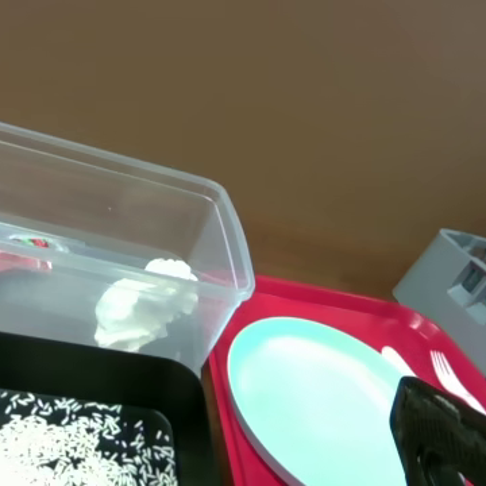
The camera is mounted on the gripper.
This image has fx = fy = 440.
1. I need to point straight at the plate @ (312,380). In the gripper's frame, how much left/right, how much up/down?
4.4 inches right / 7.8 inches down
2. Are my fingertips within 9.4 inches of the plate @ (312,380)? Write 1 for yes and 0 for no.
0
